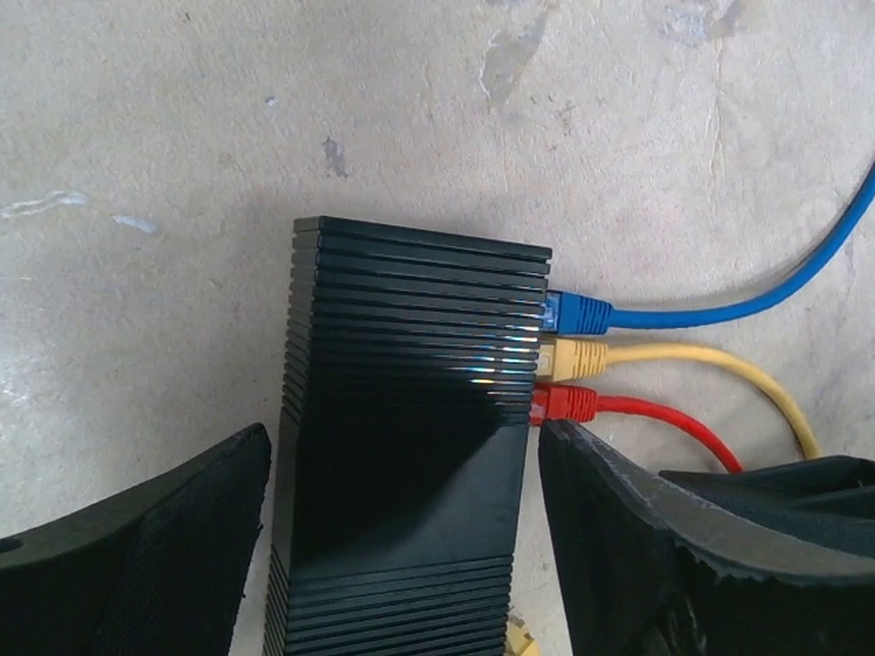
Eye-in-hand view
**What forward distance along the gripper's pointing direction separates the fingertips from the black ribbed switch box at x=413, y=321?**
1.9 cm.

